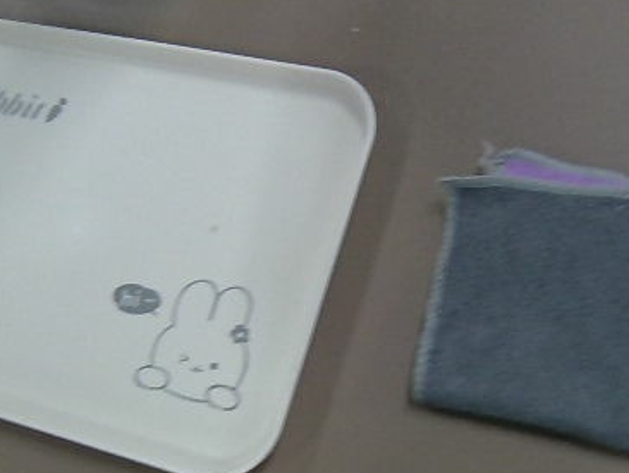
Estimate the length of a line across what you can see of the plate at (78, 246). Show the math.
Real size ≈ 22.6 cm
Edges: (22, 424), (142, 42)
Size in the image = √((142 − 22)² + (424 − 42)²) = 400 px
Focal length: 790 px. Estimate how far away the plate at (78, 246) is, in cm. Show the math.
Distance = focal length × real size / size in the image = 790 × 22.6 / 400 = 44.6 cm
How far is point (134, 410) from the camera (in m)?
0.41
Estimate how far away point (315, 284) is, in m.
0.41
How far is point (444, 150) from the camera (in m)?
0.41
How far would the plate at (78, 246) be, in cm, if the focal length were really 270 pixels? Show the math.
Distance = focal length × real size / size in the image = 270 × 22.6 / 400 = 15.3 cm
